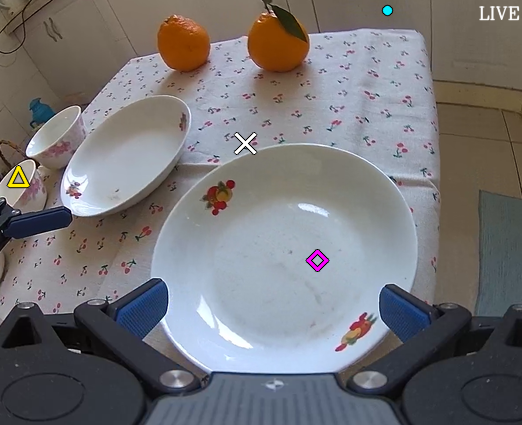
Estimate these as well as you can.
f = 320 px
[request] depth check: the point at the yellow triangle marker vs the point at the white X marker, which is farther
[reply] The point at the yellow triangle marker.
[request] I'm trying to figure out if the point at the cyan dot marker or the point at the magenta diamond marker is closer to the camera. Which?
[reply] The point at the magenta diamond marker.
